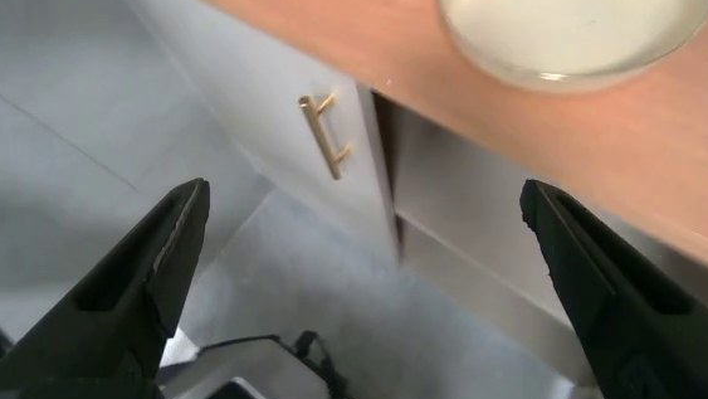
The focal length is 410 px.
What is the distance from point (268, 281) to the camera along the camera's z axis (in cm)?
101.5

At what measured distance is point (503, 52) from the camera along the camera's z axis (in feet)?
0.748

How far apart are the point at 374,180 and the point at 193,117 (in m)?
0.440

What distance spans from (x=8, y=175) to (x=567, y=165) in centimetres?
70.0

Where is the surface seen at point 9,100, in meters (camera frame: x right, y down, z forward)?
(-0.450, -0.130, 0.517)

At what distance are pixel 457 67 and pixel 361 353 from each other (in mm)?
801

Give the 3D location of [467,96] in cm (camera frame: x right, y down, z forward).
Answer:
(5.9, -5.4, 21.8)

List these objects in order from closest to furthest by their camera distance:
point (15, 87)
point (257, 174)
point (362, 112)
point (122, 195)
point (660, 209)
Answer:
point (660, 209) → point (362, 112) → point (15, 87) → point (122, 195) → point (257, 174)

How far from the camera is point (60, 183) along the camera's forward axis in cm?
63.3

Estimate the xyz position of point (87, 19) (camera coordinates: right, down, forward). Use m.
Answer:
(-0.355, -0.240, 0.532)

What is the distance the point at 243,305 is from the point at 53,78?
2.096 ft

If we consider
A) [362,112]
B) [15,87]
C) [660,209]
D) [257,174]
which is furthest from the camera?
[257,174]

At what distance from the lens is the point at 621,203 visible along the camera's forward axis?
0.184 meters

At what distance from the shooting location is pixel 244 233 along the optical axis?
1.074m

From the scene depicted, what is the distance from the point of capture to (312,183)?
71.9 cm

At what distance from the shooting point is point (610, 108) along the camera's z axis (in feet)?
0.666

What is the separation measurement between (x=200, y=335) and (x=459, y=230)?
72.8cm

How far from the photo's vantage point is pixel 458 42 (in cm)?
22.3

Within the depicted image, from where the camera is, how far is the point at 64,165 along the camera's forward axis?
0.623m

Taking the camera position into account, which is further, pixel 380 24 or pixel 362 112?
pixel 362 112

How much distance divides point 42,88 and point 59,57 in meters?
0.050

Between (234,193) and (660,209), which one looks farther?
(234,193)

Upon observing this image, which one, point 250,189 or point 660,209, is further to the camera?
point 250,189
